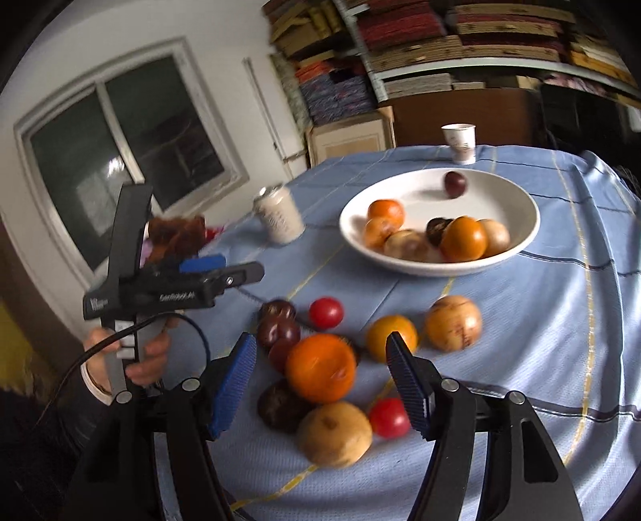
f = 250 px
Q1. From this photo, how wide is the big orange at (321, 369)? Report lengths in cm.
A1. ~4.4 cm

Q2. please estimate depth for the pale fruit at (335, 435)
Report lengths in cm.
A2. ~11.7 cm

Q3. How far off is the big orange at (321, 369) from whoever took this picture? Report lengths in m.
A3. ~0.139 m

